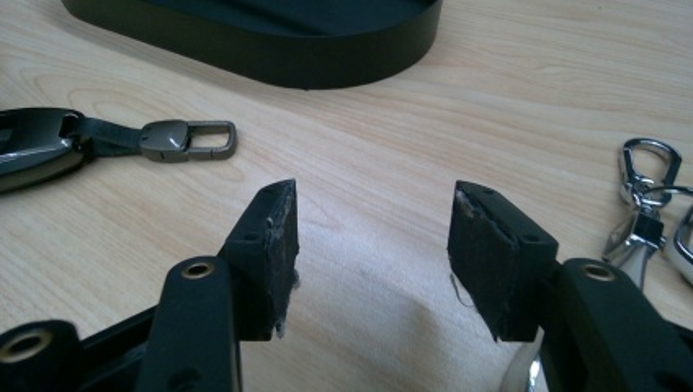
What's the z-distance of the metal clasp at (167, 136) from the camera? 157mm
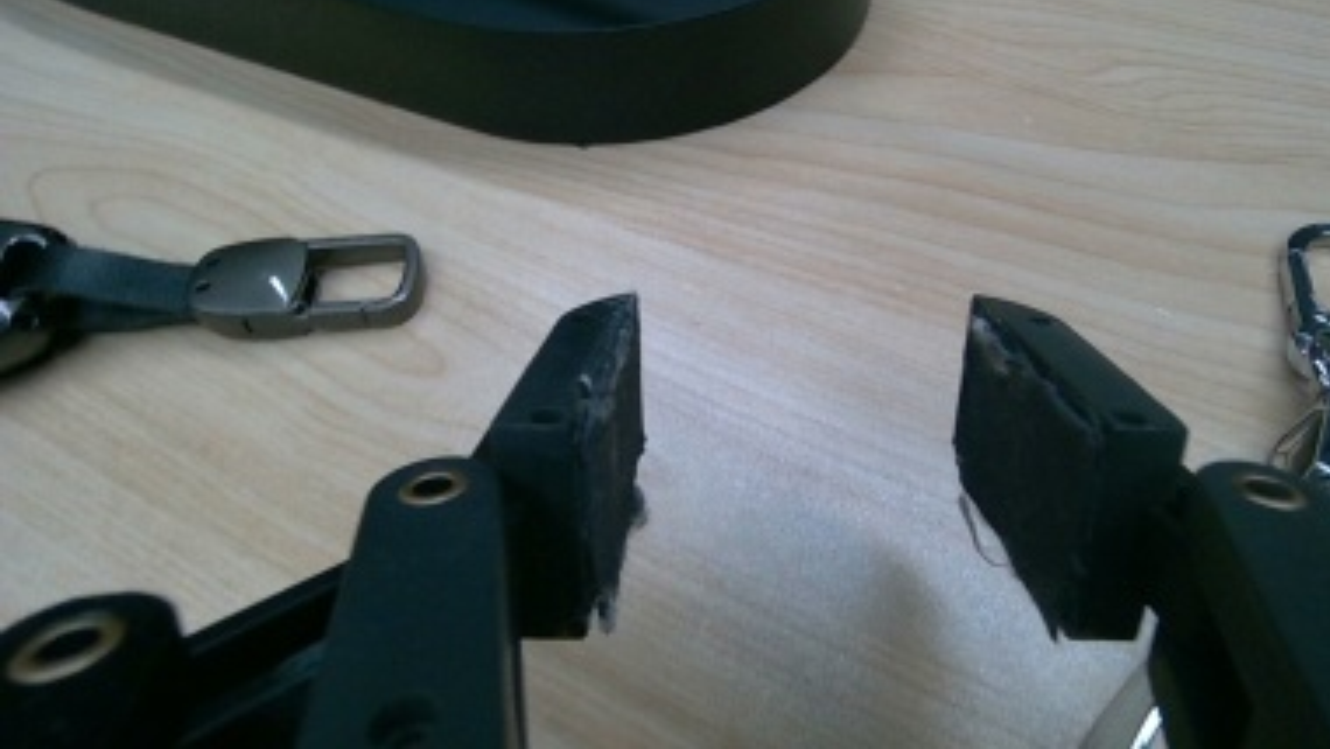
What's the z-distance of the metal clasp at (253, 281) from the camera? 145mm
